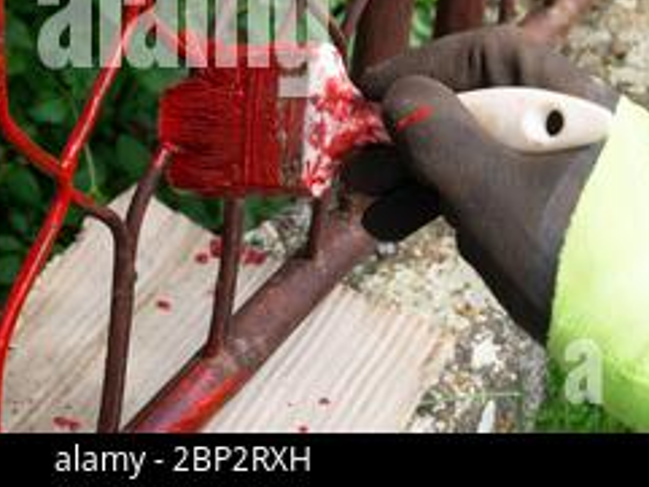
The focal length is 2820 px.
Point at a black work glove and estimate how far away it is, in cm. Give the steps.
Position in the image: (477, 165)
Edges: (429, 47), (545, 337)
Size in pixels = √((545 − 429)² + (337 − 47)²) = 312 px
True size ≈ 13.7 cm
Distance from the camera = focal length × true size ÷ size in pixels = 2820 × 13.7 ÷ 312 = 123.8 cm
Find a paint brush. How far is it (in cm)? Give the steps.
Position in the image: (327, 119)
Edges: (160, 125), (607, 114)
Size in pixels = √((607 − 160)² + (125 − 114)²) = 447 px
True size ≈ 20.1 cm
Distance from the camera = focal length × true size ÷ size in pixels = 2820 × 20.1 ÷ 447 = 126.8 cm
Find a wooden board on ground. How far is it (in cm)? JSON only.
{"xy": [173, 321], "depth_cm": 147.8}
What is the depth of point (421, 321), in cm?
151.7
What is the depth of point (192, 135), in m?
1.294
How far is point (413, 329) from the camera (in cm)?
151.0
